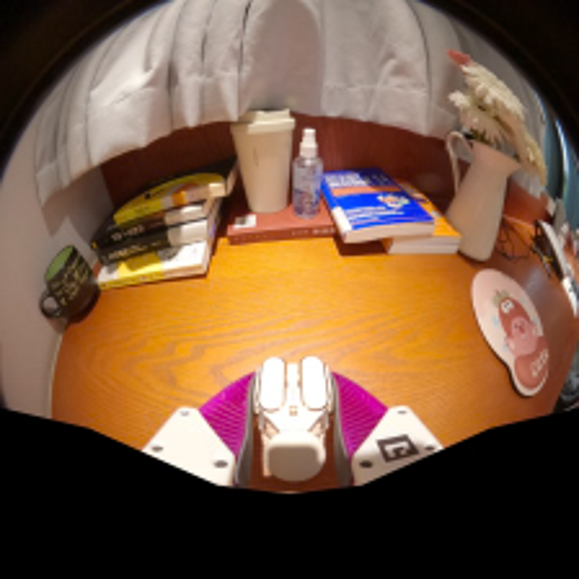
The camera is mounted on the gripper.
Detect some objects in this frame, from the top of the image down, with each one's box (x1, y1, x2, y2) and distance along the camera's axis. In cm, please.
white cup: [230, 109, 295, 212], 24.2 cm
clear spray bottle: [292, 129, 323, 220], 27.2 cm
yellow black book: [114, 158, 238, 225], 28.4 cm
blue book: [321, 168, 434, 243], 31.1 cm
orange book: [383, 178, 460, 253], 29.2 cm
red book: [227, 194, 336, 246], 32.5 cm

